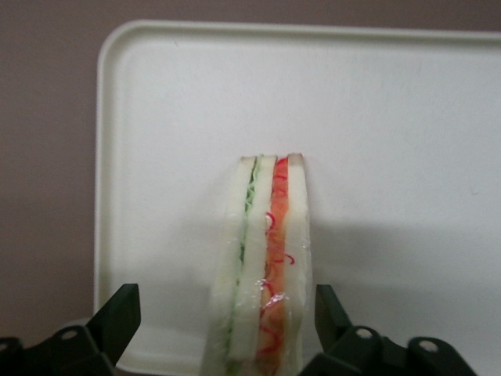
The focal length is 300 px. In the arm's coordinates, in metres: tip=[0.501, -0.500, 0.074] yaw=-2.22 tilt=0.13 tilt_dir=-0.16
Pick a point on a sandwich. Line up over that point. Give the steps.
Sandwich: at (266, 266)
Spot straight below the gripper: (230, 289)
Offset right in the picture ≈ 0.020 m
Offset up in the picture ≈ 0.014 m
Picture right, in the arm's axes = (cos(yaw), sin(yaw)) = (cos(-2.22), sin(-2.22)) = (-0.605, -0.797)
Picture up, in the arm's axes = (-sin(yaw), cos(yaw)) = (0.797, -0.605)
Move = offset right * picture right + offset up * picture up = 0.020 * (-0.605, -0.797) + 0.014 * (0.797, -0.605) = (-0.001, -0.024) m
Target = tip + move = (0.501, -0.500) + (-0.001, -0.024) = (0.500, -0.524) m
Distance to move = sqrt((-0.001)^2 + (-0.024)^2) = 0.024 m
Lined up before moving (within 0.02 m)? 0.024 >= 0.02, so no
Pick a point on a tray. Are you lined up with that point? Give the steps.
Tray: at (391, 117)
Spot straight below the gripper: (230, 289)
Offset right in the picture ≈ 0.111 m
Offset up in the picture ≈ 0.102 m
Picture right, in the arm's axes = (cos(yaw), sin(yaw)) = (cos(-2.22), sin(-2.22)) = (-0.605, -0.797)
Picture up, in the arm's axes = (-sin(yaw), cos(yaw)) = (0.797, -0.605)
Move = offset right * picture right + offset up * picture up = 0.111 * (-0.605, -0.797) + 0.102 * (0.797, -0.605) = (0.014, -0.150) m
Target = tip + move = (0.501, -0.500) + (0.014, -0.150) = (0.515, -0.650) m
Distance to move = sqrt(0.014^2 + (-0.150)^2) = 0.151 m
Lined up (within 0.02 m)? 0.151 >= 0.02, so no
